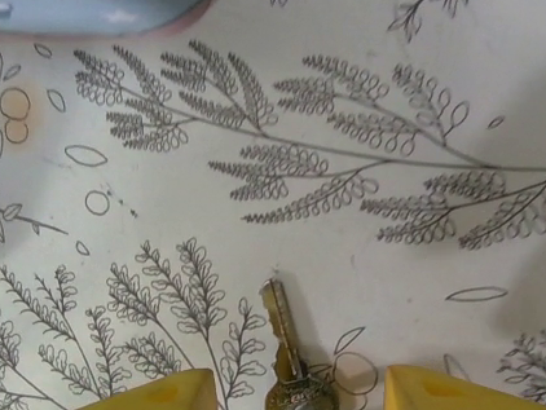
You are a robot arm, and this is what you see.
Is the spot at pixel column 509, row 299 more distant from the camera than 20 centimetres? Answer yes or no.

No

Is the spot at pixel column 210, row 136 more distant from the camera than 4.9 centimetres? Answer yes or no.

Yes

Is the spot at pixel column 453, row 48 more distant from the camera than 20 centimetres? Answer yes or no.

No

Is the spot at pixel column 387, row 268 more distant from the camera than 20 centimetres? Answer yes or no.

No

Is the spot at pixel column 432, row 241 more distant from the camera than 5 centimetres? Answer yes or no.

Yes

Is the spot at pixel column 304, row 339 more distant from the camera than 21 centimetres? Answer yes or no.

No

